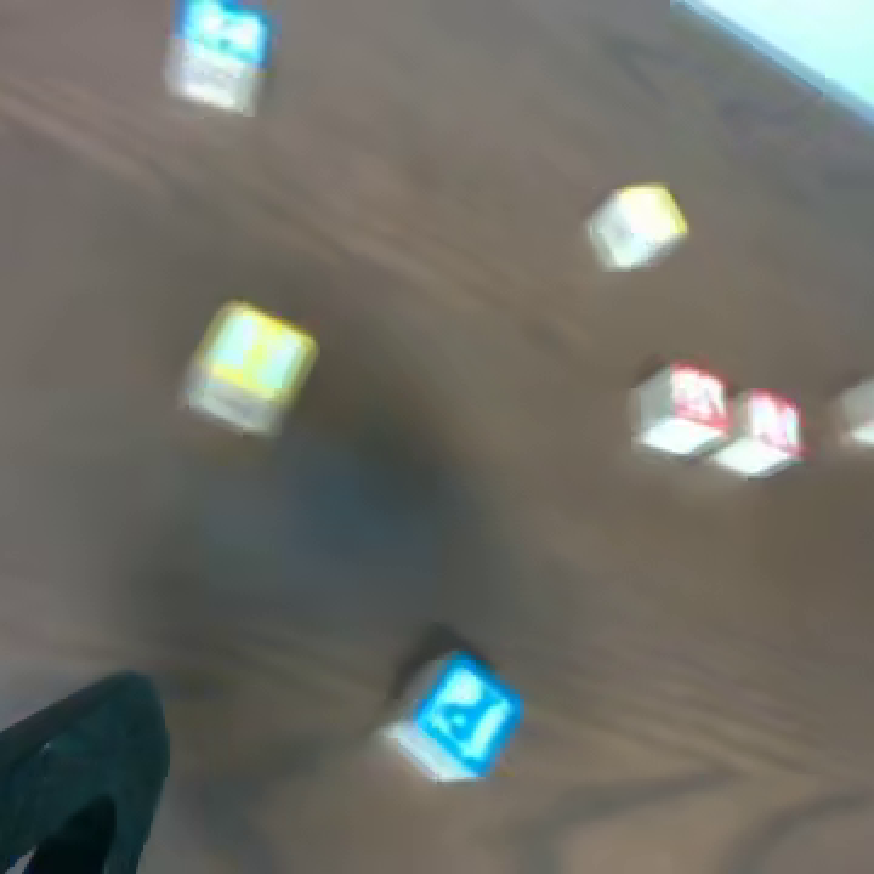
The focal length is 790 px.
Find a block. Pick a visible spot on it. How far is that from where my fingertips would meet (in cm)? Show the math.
Where the fingertips would meet: at (512, 716), depth ≈ 9.5 cm
Block: at (452, 727), depth ≈ 25.7 cm
Ahead = object depth - fingertip depth = 25.7 - 9.5 = 16.2 cm
Right of the fingertips ≈ -2.1 cm
Down from the fingertips ≈ 6.1 cm
Straight-line distance = √(ahead² + right² + down²) = √(16.2² + (-2.1)² + 6.1²) = 17.4 cm
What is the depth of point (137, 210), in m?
0.306
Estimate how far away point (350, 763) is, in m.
0.266
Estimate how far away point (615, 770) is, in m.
0.312
